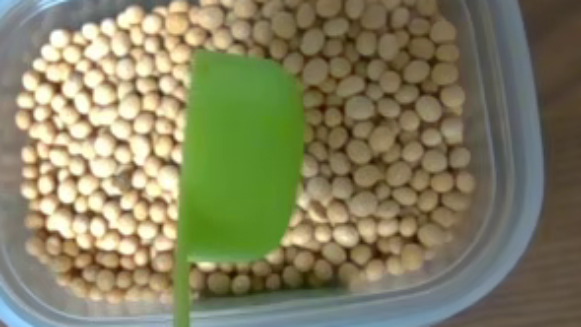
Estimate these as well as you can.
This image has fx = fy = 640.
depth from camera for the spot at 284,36 19.7 centimeters.
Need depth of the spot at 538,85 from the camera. 25.1 centimeters.
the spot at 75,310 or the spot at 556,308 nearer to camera The spot at 75,310.
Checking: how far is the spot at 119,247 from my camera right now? 19.6 centimeters.
